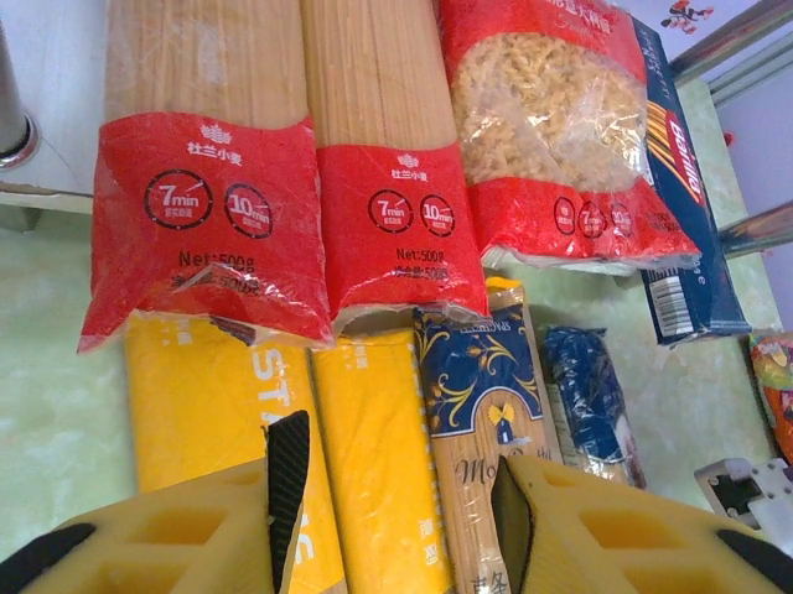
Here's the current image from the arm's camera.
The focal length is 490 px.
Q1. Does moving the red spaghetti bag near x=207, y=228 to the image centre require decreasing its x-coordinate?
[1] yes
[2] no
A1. 2

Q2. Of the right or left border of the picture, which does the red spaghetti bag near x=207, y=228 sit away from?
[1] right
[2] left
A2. 1

